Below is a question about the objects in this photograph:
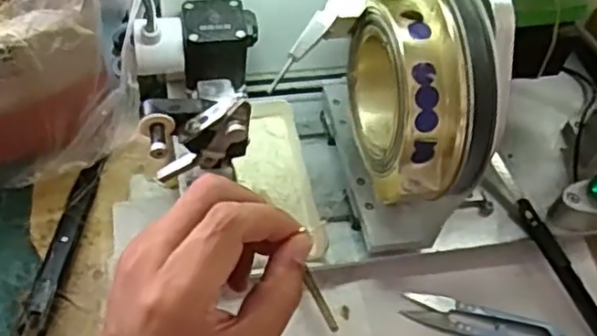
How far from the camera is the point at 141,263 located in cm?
31.0

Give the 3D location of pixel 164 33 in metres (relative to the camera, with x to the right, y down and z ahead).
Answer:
(-0.090, -0.090, 0.433)

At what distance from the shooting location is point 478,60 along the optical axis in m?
0.316

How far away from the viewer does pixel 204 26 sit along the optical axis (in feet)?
1.415

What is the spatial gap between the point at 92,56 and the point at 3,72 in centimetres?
5.5

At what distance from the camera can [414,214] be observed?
0.437 m

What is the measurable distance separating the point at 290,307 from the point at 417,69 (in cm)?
13.0

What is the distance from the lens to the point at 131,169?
19.25 inches

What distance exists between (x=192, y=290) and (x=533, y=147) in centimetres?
32.2

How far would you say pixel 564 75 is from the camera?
0.560 metres

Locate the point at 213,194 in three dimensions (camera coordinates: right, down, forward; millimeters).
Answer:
(-42, 12, 316)

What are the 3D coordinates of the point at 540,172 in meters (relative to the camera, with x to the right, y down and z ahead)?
(0.177, 0.002, 0.508)

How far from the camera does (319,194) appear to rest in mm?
471

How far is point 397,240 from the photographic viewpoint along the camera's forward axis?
432 mm

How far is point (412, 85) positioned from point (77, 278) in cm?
25.8

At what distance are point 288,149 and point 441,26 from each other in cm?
18.7

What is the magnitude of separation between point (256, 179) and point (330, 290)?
92 mm

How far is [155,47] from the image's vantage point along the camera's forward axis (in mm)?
432
